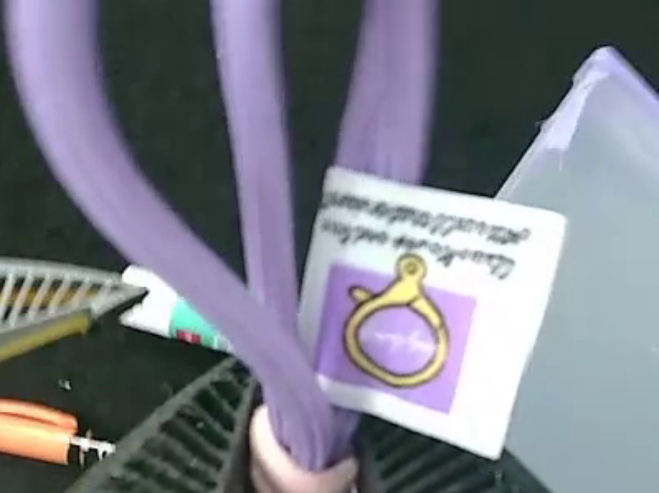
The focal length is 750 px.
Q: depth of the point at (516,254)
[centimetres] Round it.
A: 9 centimetres or so.
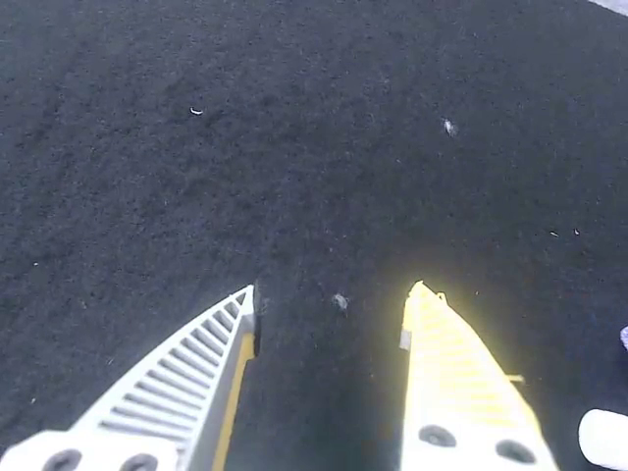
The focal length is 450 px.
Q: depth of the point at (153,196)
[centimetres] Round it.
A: 21 centimetres or so.
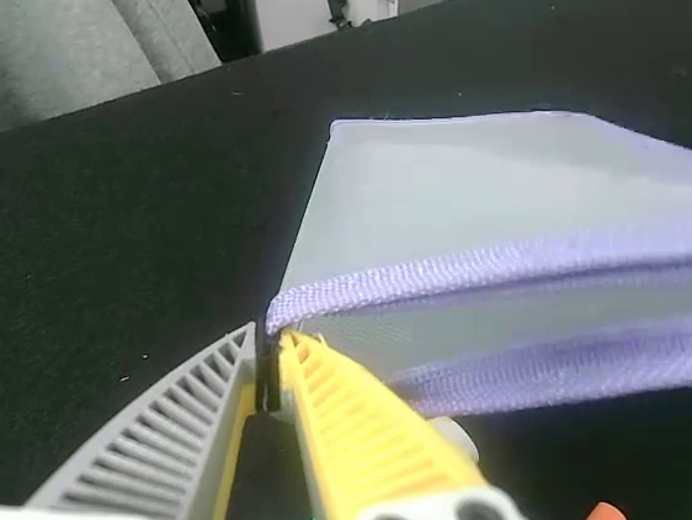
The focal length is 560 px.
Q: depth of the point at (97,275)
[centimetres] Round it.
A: 29 centimetres or so.
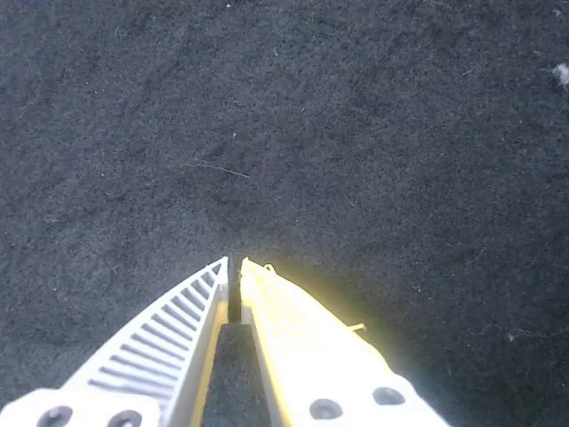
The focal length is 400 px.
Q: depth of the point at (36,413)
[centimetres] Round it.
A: 7 centimetres or so.
